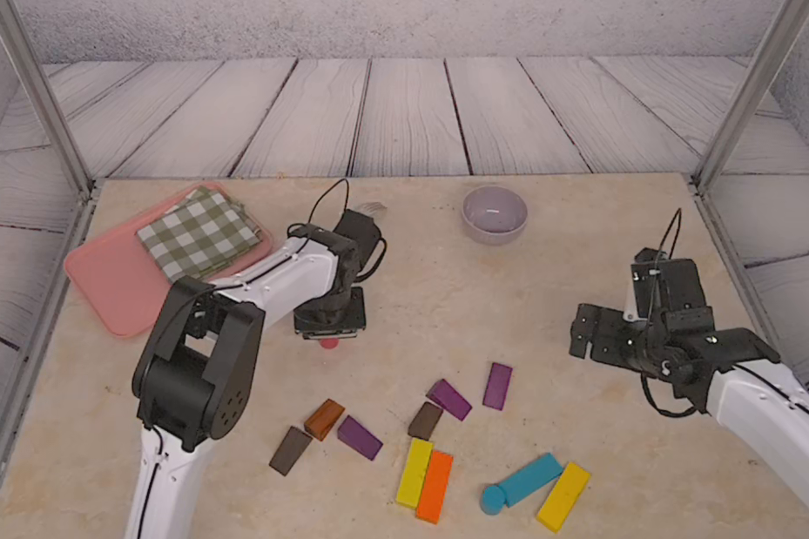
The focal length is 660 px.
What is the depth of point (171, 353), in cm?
59.1
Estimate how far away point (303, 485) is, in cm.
87.8
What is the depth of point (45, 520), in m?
0.850
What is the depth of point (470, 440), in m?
0.911
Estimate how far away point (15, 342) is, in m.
1.042
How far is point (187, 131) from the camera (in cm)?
119.1
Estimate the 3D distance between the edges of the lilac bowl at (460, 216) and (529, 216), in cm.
11.7
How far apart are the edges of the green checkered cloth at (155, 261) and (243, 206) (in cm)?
17.9
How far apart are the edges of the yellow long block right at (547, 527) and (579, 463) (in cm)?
9.2
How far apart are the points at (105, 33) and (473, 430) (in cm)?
82.5
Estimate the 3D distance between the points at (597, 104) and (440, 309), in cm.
46.3
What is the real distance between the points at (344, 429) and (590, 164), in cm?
71.1
